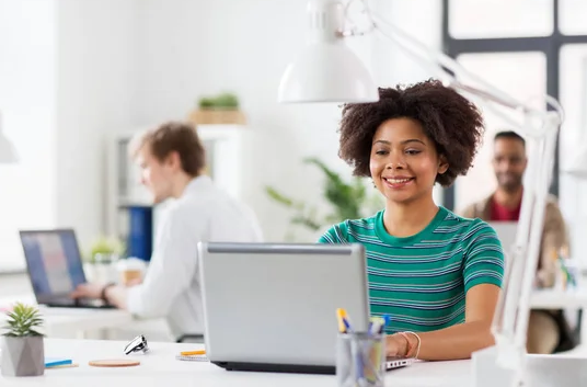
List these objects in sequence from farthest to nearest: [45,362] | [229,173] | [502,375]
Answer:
[229,173], [45,362], [502,375]

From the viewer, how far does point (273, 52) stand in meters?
7.52

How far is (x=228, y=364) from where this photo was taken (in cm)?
240

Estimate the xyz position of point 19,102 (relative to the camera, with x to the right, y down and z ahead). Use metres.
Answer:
(-1.63, -0.54, 6.86)

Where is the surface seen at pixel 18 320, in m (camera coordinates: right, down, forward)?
(-0.58, 0.27, 2.41)

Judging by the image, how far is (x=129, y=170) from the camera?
24.3 ft

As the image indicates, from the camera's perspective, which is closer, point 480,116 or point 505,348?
point 505,348

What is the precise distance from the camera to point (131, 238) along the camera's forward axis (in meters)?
7.36

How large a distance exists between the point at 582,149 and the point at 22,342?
4121 mm

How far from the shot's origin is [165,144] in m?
4.43

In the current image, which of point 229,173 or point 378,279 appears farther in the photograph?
point 229,173

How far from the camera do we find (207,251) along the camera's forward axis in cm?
232

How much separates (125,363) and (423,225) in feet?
2.59

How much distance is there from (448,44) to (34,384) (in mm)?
5715

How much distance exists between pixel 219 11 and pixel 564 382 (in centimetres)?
585

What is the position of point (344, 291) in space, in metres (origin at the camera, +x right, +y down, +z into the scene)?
(0.10, 0.19, 2.24)

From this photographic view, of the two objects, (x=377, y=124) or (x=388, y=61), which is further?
(x=388, y=61)

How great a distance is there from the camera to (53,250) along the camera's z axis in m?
4.63

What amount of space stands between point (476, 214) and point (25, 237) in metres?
2.24

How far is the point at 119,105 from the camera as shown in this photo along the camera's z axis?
7.67m

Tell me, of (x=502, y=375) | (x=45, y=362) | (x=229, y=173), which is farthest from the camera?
(x=229, y=173)

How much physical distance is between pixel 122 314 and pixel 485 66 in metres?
3.91

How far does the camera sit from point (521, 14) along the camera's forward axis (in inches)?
293
